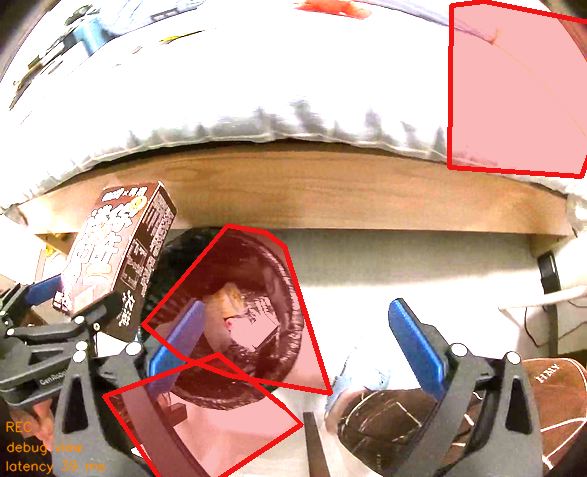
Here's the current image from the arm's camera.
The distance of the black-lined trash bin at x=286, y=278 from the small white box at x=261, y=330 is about 175 mm.
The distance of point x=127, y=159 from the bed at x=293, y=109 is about 208 mm.
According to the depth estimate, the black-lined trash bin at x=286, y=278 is 321 mm from the camera.
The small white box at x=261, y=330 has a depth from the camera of 427 mm.
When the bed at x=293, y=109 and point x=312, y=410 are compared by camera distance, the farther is point x=312, y=410.
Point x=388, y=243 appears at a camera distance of 622 mm.
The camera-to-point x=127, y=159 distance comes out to 201 mm.
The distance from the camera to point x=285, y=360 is 275 mm.
